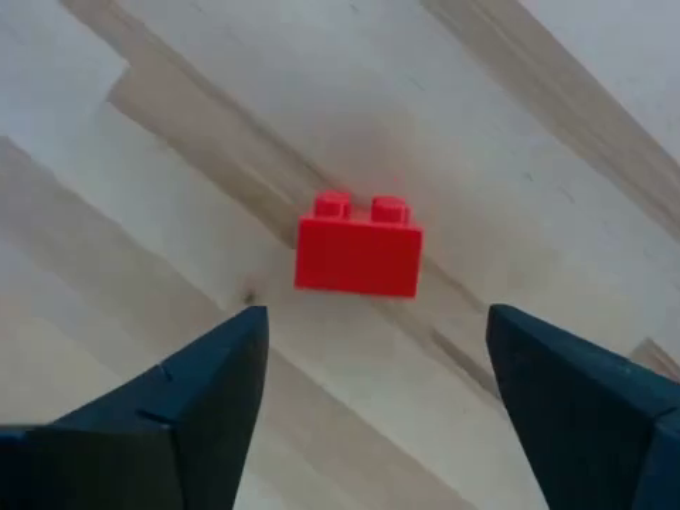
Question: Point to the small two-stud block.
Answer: x=359, y=252

